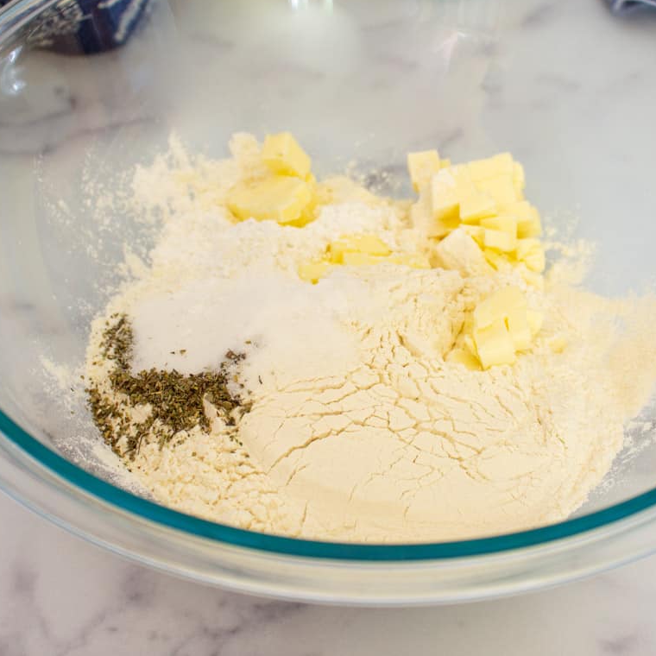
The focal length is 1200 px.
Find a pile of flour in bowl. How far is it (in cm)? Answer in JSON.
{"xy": [370, 371], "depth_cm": 35.2}
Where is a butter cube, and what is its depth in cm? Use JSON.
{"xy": [272, 199], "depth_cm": 40.4}
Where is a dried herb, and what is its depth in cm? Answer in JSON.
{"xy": [159, 395], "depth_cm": 34.3}
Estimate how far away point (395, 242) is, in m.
0.40
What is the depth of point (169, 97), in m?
0.42
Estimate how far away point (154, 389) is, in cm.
34.5
